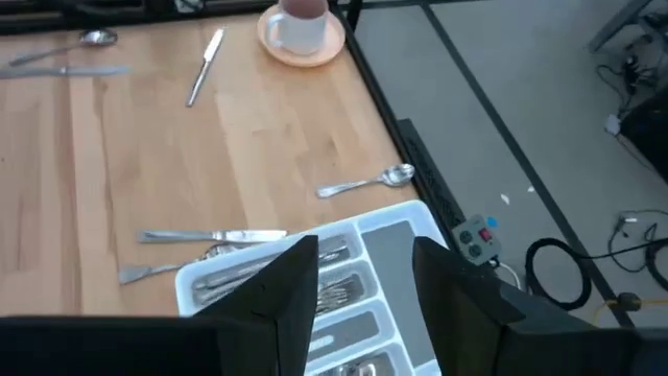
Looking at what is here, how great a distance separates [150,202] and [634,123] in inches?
102.97

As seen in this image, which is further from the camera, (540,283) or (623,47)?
(623,47)

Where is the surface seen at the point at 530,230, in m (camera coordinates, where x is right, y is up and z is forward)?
(0.963, -0.202, 1.651)

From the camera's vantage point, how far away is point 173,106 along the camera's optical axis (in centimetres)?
60.9

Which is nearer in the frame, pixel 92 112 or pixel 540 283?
pixel 92 112

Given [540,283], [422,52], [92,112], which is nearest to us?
[92,112]

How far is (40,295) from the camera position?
1.466ft

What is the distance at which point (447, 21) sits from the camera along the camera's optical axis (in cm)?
228.6

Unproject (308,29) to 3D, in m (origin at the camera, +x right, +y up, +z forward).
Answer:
(-0.052, 0.308, 0.650)

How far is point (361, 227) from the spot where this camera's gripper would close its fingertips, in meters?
0.434

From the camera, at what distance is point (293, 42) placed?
676 millimetres

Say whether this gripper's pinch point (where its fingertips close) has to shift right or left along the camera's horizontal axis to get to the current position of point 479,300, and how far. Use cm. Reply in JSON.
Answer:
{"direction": "right", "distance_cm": 1.8}

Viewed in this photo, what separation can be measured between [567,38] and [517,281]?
1.966 m

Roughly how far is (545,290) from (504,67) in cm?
143.5

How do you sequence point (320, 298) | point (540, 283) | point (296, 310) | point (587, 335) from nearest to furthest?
1. point (587, 335)
2. point (296, 310)
3. point (320, 298)
4. point (540, 283)

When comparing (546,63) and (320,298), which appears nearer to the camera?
(320,298)

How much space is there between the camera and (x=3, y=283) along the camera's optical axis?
446 millimetres

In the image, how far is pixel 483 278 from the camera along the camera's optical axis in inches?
2.95

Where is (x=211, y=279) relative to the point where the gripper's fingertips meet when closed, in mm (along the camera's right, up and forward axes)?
(-187, -109, 367)

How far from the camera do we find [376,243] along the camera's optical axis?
0.553 meters

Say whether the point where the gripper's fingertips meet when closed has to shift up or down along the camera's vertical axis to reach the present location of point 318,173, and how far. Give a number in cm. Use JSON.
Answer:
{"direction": "up", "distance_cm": 4.6}

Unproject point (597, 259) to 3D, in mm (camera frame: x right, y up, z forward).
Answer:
(1289, -345, 1639)

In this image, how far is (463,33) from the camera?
2.256m

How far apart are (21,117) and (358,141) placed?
0.571 meters

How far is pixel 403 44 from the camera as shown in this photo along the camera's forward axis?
6.936ft

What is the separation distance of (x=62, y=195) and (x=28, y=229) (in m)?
0.061

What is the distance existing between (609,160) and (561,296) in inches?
40.03
